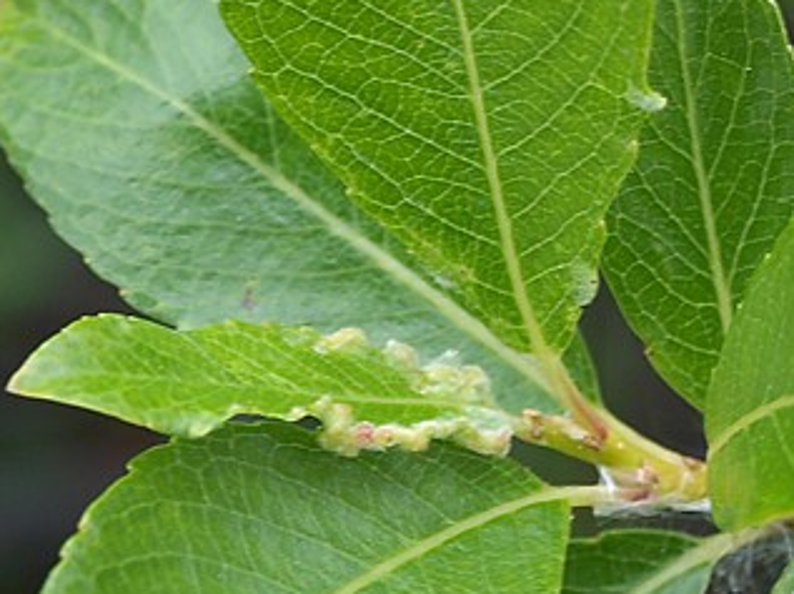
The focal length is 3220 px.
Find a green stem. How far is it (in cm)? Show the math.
Position in the image: (612, 444)
Endpoints: (522, 412), (702, 497)
Size in the image = √((702 − 522)² + (497 − 412)²) = 199 px
True size ≈ 1.1 cm
Distance = focal length × true size / size in the image = 3220 × 1.1 / 199 = 17.8 cm
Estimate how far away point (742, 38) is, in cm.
17.5
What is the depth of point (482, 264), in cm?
17.3
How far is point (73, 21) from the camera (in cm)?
18.4
